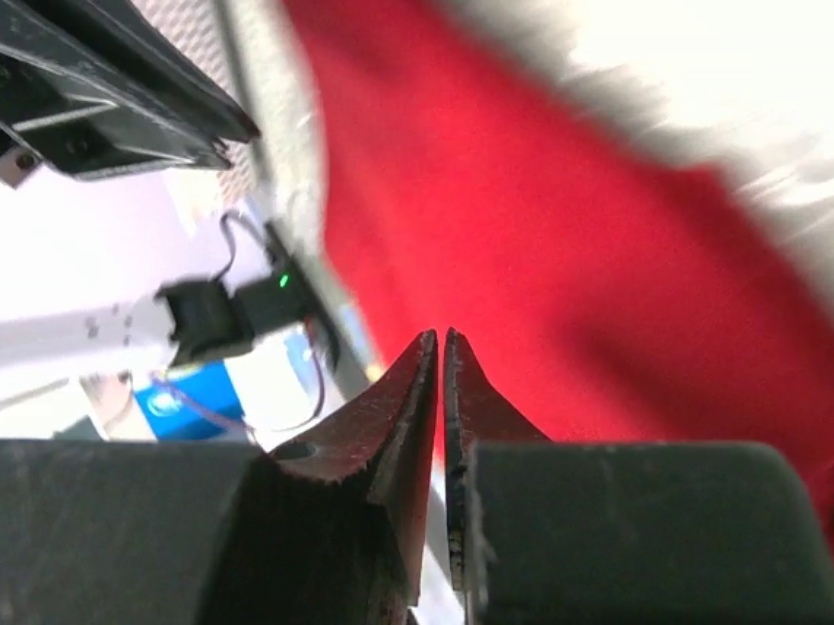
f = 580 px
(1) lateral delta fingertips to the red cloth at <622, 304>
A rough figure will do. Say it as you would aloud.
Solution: right four centimetres
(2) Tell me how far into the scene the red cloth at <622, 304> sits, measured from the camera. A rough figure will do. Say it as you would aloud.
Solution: thirteen centimetres
